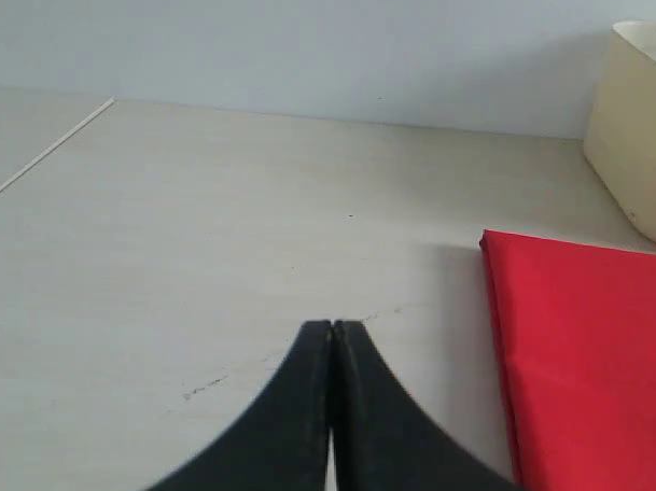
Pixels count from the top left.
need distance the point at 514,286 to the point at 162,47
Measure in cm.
48.2 centimetres.
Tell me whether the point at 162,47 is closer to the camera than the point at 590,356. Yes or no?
No.
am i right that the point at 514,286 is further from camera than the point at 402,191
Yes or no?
No.
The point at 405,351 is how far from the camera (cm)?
34.5 centimetres.
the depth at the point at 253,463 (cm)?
6.7 centimetres.
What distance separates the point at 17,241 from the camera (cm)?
42.5 centimetres.
